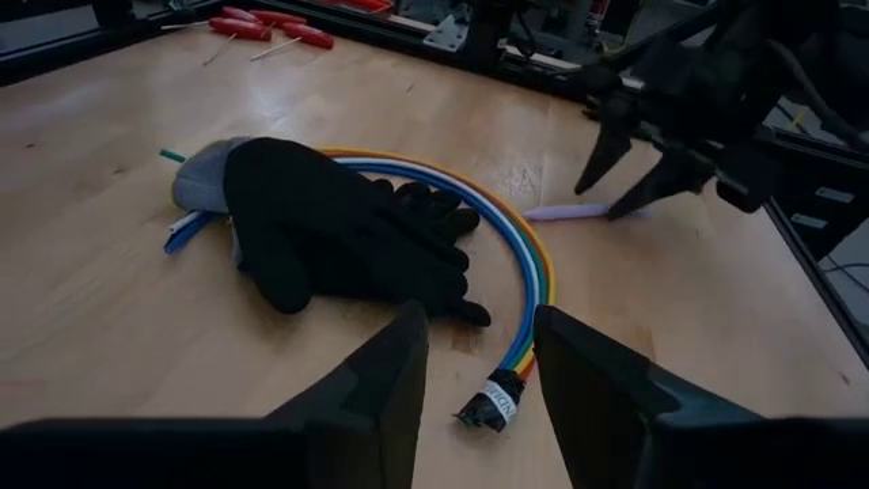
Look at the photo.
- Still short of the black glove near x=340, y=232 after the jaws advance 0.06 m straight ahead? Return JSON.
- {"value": true}
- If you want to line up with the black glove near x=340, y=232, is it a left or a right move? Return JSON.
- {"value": "left"}
